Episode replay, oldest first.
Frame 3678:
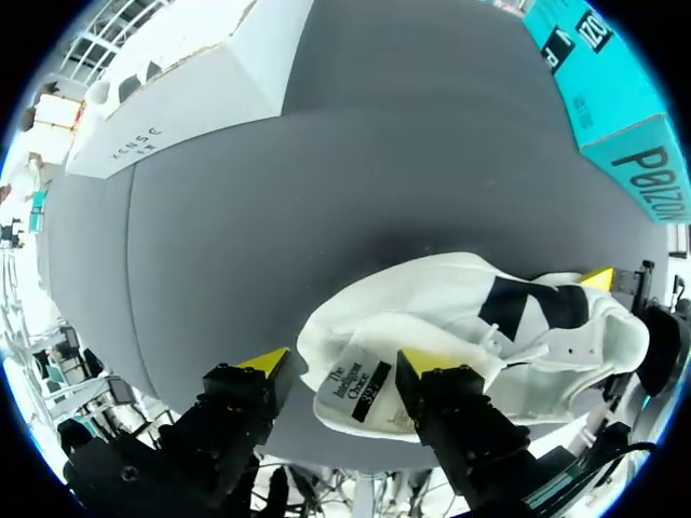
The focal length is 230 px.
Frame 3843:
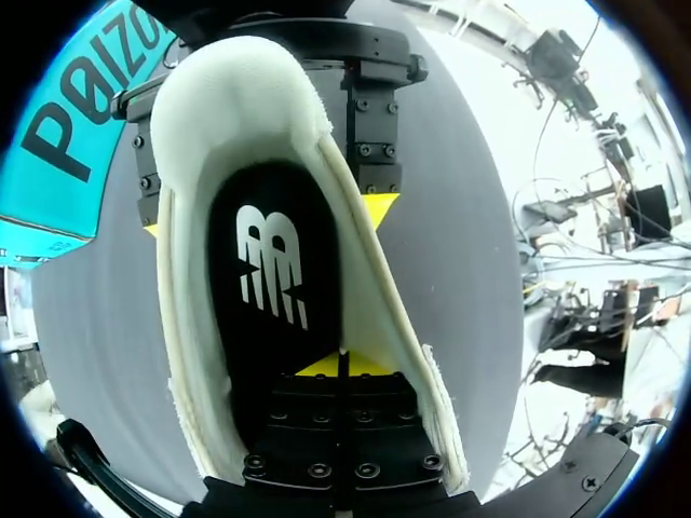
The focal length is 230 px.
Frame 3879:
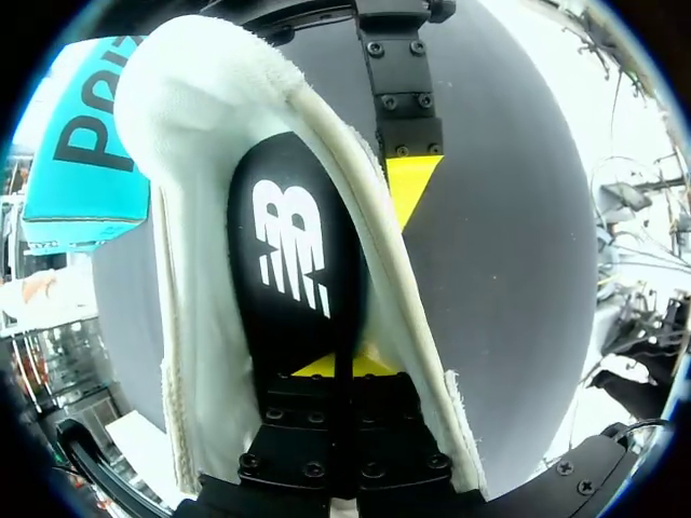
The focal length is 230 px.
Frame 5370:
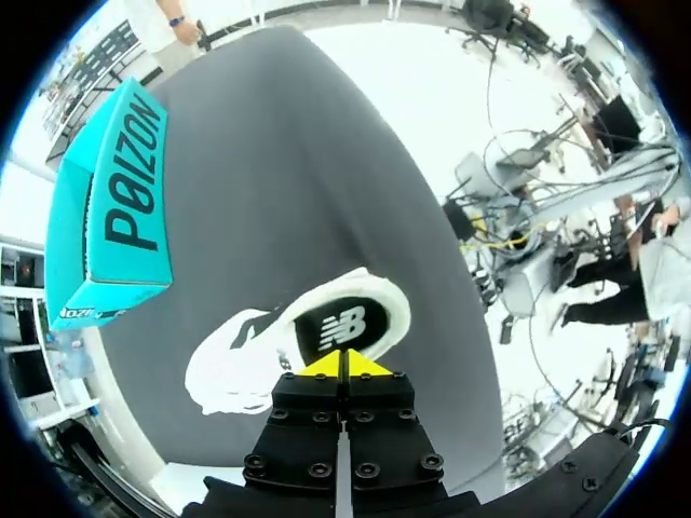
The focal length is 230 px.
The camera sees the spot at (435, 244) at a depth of 11.3 inches.
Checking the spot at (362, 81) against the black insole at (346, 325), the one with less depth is the black insole at (346, 325).
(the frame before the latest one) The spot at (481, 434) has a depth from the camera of 4.6 inches.
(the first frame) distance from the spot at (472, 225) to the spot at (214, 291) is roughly 9.1 inches
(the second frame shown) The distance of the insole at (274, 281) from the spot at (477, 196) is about 6.8 inches.
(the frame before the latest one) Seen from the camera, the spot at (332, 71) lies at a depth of 4.7 inches.
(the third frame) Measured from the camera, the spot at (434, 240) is 4.6 inches away.
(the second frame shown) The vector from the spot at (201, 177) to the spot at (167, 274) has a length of 1.5 inches.
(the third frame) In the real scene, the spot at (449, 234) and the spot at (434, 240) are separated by 0.4 inches, point to point.
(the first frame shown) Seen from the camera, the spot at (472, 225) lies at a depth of 6.2 inches.
